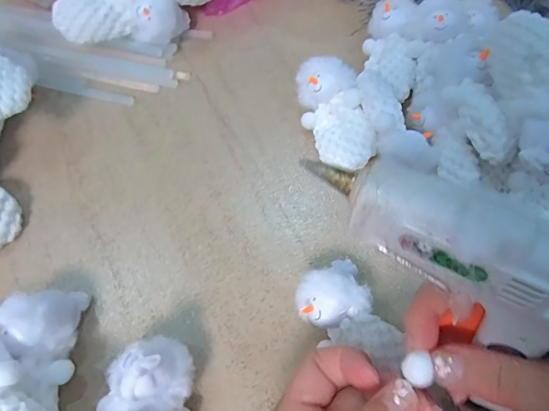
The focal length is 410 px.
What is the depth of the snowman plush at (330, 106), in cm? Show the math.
Endpoints: (314, 56), (352, 171)
True size ≈ 8.7 cm
Size in pixels = sqrt((352 - 314)^2 + (171 - 56)^2) = 121 px
Distance from the camera = focal length * true size / size in pixels = 410 * 8.7 / 121 = 29.5 cm
